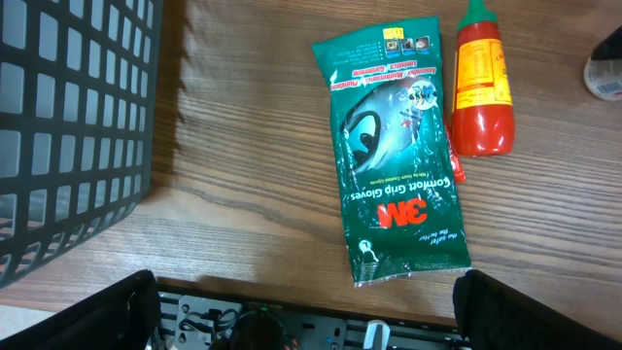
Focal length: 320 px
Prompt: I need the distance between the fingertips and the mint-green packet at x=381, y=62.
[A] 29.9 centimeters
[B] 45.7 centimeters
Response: [A] 29.9 centimeters

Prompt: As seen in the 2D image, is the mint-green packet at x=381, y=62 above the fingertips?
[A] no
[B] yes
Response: [B] yes

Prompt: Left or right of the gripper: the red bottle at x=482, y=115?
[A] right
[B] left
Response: [A] right

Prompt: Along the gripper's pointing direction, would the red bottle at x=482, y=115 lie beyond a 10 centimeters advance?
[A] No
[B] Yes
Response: [B] Yes

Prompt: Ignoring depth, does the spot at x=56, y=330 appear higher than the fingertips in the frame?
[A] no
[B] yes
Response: [A] no

